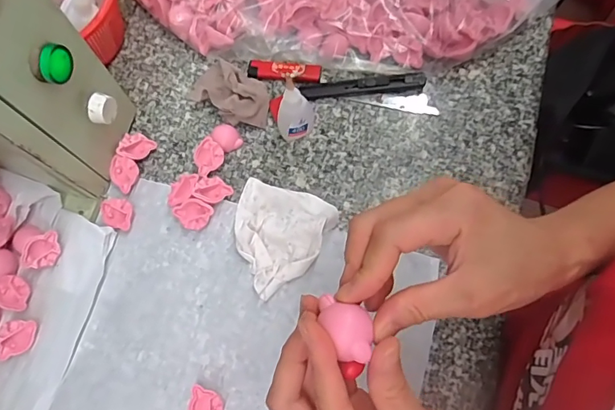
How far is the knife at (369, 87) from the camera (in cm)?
45.6
